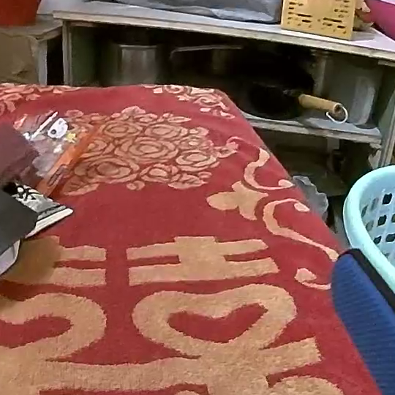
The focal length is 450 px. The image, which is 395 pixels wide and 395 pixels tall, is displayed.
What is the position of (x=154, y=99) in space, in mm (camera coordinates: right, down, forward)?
(-56, -129, 584)

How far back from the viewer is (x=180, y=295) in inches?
11.05

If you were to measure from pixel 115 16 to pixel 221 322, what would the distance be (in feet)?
2.48

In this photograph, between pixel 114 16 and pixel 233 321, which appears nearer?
pixel 233 321

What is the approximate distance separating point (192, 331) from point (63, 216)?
14.1 centimetres

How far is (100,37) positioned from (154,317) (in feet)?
2.92

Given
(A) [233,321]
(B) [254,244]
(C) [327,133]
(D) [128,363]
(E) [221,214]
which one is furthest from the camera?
(C) [327,133]

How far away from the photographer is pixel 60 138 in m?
0.38

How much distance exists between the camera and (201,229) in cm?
34.6

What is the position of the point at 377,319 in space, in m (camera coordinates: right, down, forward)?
(0.041, 0.029, 0.094)

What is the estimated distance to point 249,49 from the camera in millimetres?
1111

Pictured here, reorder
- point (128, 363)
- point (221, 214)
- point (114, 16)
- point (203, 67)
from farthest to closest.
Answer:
point (203, 67) > point (114, 16) > point (221, 214) > point (128, 363)

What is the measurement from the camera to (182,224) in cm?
34.9

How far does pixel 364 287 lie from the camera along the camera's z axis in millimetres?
101

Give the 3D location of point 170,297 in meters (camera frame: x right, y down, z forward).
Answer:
(-0.016, 0.063, 0.277)

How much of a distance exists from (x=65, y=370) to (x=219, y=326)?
9.2 centimetres

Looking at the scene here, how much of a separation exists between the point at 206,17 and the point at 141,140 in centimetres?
55.8

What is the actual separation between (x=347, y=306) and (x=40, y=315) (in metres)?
0.19

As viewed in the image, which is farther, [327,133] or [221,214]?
[327,133]

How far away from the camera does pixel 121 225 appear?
340mm

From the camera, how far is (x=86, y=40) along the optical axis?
0.96 metres

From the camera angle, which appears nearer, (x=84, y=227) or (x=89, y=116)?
(x=84, y=227)

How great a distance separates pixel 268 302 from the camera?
27.9 cm
